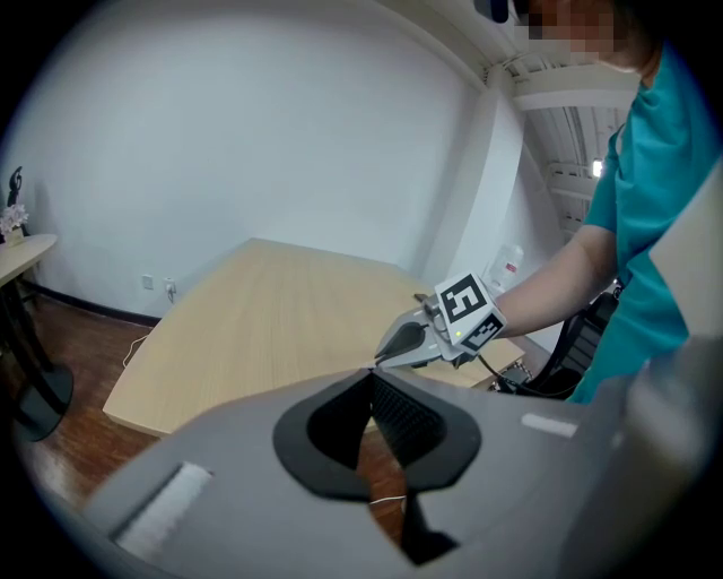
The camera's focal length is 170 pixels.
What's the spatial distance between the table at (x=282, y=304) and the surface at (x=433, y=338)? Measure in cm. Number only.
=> 32.2
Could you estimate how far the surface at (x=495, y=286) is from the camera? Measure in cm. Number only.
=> 138.1
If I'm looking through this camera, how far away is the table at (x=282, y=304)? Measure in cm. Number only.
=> 37.2
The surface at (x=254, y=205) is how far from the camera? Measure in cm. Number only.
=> 75.8
